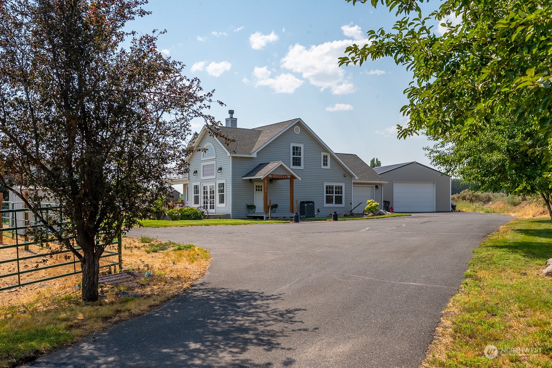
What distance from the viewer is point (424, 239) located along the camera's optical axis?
15453mm

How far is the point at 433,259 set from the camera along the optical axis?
432 inches

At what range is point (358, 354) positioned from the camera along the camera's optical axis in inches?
189

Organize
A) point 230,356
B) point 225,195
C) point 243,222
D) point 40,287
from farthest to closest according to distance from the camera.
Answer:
point 225,195 > point 243,222 > point 40,287 > point 230,356

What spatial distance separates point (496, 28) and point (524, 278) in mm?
5954

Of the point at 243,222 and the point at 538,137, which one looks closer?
the point at 538,137

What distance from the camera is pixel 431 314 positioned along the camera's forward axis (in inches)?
248

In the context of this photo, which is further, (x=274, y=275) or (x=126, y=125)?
(x=274, y=275)

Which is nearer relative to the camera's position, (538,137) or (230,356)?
(230,356)

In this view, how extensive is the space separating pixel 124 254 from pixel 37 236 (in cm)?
531

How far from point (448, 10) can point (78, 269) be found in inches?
401

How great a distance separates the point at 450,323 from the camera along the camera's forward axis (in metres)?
5.87

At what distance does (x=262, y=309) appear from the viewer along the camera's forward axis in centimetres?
673

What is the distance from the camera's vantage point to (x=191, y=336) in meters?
5.52

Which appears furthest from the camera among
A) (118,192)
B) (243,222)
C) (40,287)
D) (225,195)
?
(225,195)

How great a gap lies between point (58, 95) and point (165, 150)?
6.36ft

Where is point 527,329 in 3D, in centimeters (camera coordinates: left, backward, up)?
(-327, -551, -190)

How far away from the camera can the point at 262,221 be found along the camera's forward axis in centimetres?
2534

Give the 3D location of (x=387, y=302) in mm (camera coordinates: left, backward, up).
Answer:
(-1828, -6926, -1943)

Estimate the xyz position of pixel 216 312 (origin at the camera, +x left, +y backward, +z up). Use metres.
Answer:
(0.93, -6.63, -2.01)

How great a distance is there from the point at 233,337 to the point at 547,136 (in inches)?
164

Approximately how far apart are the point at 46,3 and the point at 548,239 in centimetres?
1611

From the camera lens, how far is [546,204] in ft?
61.7
